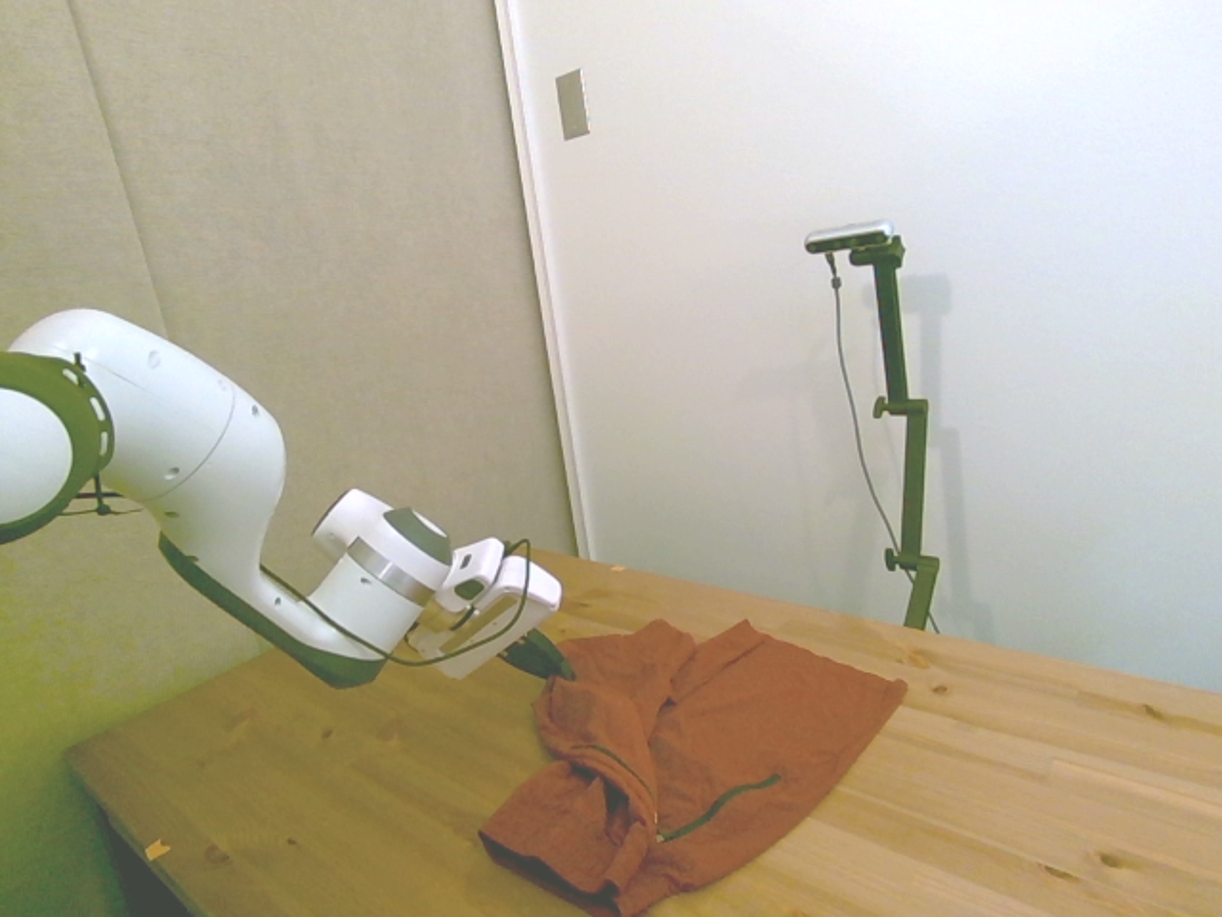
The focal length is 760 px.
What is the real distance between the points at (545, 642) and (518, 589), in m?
0.114
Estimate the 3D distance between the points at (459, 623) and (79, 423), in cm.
49.0
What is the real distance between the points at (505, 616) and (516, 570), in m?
0.063
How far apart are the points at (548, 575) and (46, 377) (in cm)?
53.0
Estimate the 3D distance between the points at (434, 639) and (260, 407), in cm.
40.1
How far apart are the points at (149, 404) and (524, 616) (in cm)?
46.0
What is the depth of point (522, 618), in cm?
84.9
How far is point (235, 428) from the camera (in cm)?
54.2
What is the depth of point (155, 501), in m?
0.535
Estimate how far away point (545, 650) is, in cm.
89.0
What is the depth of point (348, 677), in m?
0.700
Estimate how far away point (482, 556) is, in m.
0.826
